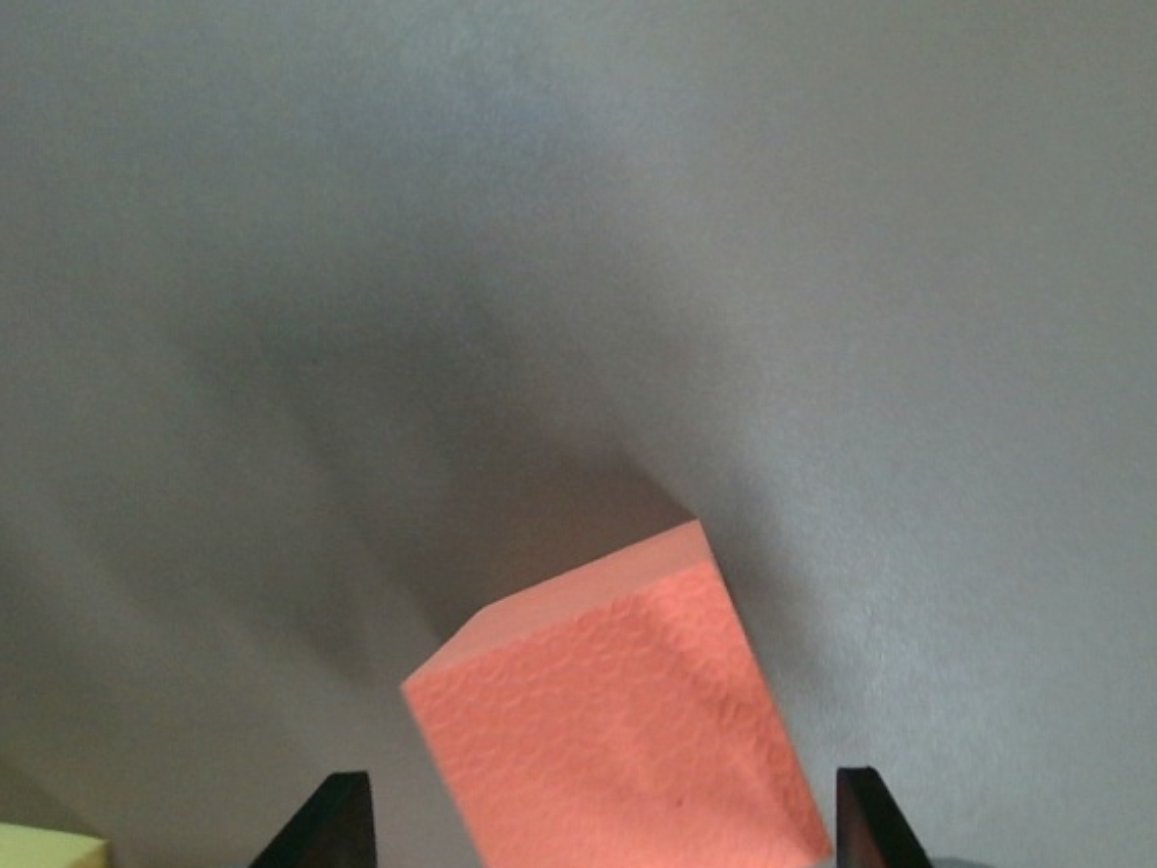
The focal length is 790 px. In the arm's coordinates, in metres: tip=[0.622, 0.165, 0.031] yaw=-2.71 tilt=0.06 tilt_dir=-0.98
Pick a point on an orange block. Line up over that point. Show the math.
Orange block: pixel (623, 764)
Spot straight below the gripper: (605, 779)
Gap right in the picture ≈ 0.005 m
Gap up in the picture ≈ 0.016 m
Picture right, in the arm's axes = (cos(yaw), sin(yaw)) = (cos(-2.71), sin(-2.71)) = (-0.908, -0.418)
Picture up, in the arm's axes = (-sin(yaw), cos(yaw)) = (0.418, -0.908)
Move = gap right · picture right + gap up · picture up = 0.005 · (-0.908, -0.418) + 0.016 · (0.418, -0.908) = (0.002, -0.017) m
Goal = tip + move = (0.622, 0.165) + (0.002, -0.017) = (0.624, 0.148) m
Distance to move = √(0.002² + (-0.017)²) = 0.017 m
Lined up before the move (within 0.02 m)? 0.017 < 0.02, so yes
